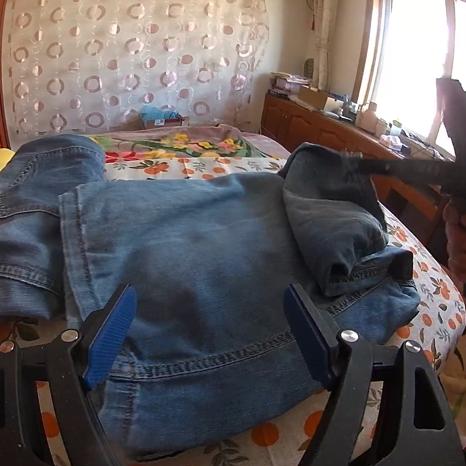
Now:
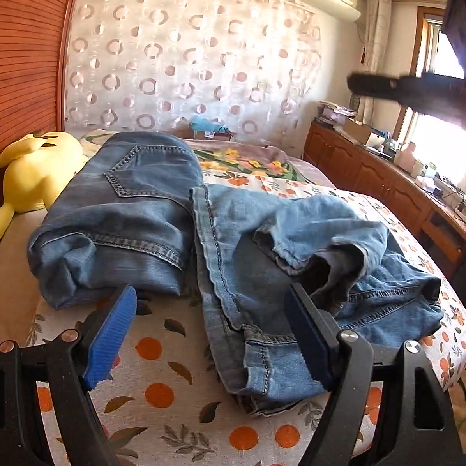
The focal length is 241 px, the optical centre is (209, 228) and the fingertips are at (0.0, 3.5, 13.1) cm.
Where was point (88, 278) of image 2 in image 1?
out of view
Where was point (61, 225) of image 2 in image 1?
out of view
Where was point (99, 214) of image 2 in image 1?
out of view
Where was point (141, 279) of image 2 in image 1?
[8, 307]
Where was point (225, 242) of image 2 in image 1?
[96, 251]
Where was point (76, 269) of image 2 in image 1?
out of view
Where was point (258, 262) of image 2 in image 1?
[146, 269]
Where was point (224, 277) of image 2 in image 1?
[97, 294]
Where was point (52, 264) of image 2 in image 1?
out of view
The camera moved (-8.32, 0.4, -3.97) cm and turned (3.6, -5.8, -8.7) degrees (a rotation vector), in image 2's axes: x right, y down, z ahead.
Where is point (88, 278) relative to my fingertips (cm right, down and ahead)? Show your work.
Match in image 1: out of view, so can't triangulate
Depth by eye ≈ 15.7 cm
Right of the camera ≈ -8.8 cm
Down from the camera ≈ 3.7 cm
Offset = (right, down, depth) - fingertips = (-8.8, 3.7, 15.7) - (0.0, 3.5, 13.1) = (-8.8, 0.2, 2.6) cm
Between the fingers? no
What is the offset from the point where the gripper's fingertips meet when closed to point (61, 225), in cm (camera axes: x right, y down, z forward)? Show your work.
Match in image 1: out of view, so can't triangulate
Depth by eye ≈ 15.6 cm
Right of the camera ≈ -11.1 cm
Down from the camera ≈ -0.2 cm
Offset = (right, down, depth) - fingertips = (-11.1, -0.2, 15.6) - (0.0, 3.5, 13.1) = (-11.1, -3.7, 2.5) cm
Between the fingers? no
